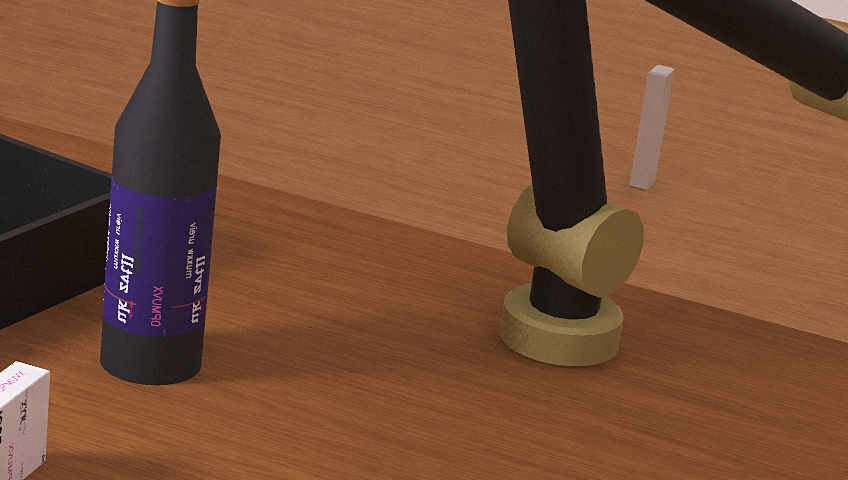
depth reading for the point at (80, 421) - 1.48 m
depth at the point at (241, 475) - 1.44 m
Euclidean distance the point at (591, 359) to the point at (606, 273) - 0.07 m
